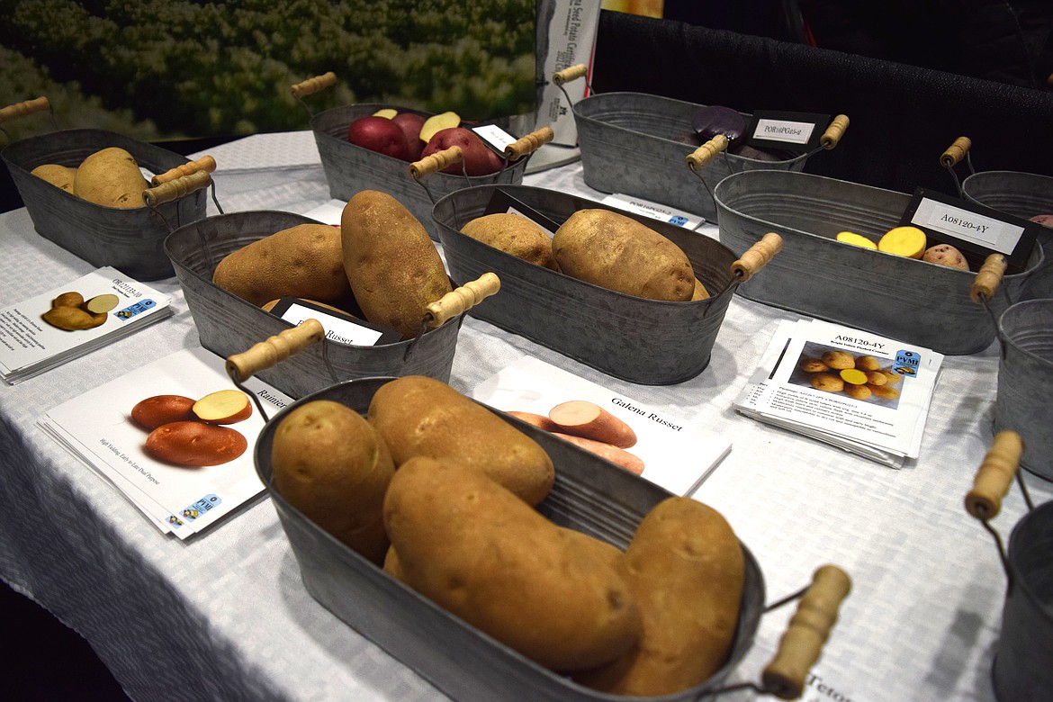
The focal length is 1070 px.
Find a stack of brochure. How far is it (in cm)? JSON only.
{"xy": [140, 445], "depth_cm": 78.4}
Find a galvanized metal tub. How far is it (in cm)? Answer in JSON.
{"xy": [854, 268], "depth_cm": 91.8}
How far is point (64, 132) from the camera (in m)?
1.078
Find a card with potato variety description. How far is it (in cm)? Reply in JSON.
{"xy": [607, 424], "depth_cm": 81.6}
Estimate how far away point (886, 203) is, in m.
1.022
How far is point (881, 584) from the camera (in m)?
0.711
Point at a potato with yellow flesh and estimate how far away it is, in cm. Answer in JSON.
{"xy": [507, 567], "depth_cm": 56.5}
